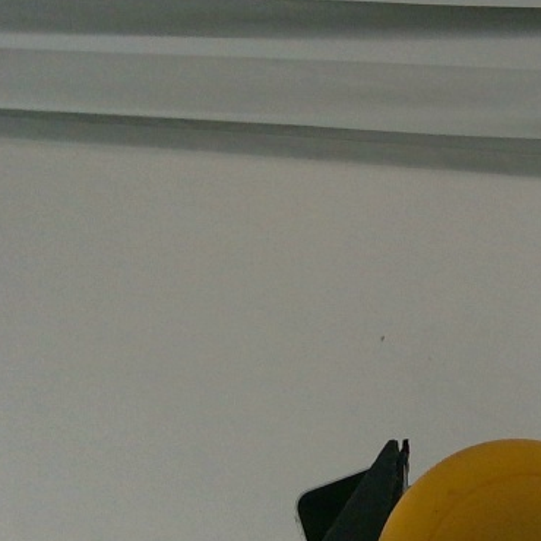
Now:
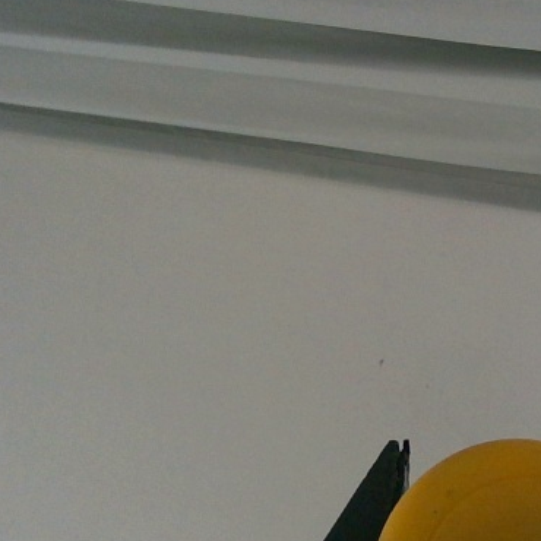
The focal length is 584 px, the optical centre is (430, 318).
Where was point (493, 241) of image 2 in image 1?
[486, 210]
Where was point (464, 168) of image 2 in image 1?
[451, 138]
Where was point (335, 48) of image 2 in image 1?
[309, 22]
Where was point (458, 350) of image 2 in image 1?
[458, 320]
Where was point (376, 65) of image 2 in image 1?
[351, 35]
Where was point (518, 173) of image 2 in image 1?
[506, 138]
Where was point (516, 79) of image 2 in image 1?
[494, 39]
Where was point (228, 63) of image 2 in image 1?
[204, 47]
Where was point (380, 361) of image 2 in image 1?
[382, 338]
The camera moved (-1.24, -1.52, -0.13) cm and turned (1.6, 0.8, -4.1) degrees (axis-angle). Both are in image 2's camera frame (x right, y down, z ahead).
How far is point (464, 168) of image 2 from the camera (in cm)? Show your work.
Match in image 1: (451, 138)
Lens distortion: small
With the camera's turn undone = (451, 138) rotated by (-1.6, -0.8, 4.1) degrees = (455, 157)
Disparity in y = 157 - 168 = -11 px
Pixels from centre = 157 - 318 = -161 px
Depth = (focal length * move down - pixels from centre * move ahead) / disparity = (584 * (-1.52) - (-161) * (-0.13)) / (-11) = (-887.68 - 20.93) / (-11) = -908.61 / (-11) = 82.6 cm
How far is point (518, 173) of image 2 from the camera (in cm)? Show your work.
Match in image 1: (506, 138)
Lens distortion: small
With the camera's turn undone = (506, 138) rotated by (-1.6, -0.8, 4.1) degrees = (509, 162)
Disparity in y = 162 - 173 = -11 px
Pixels from centre = 162 - 318 = -156 px
Depth = (focal length * move down - pixels from centre * move ahead) / disparity = (584 * (-1.52) - (-156) * (-0.13)) / (-11) = (-887.68 - 20.28) / (-11) = -907.96 / (-11) = 82.5 cm
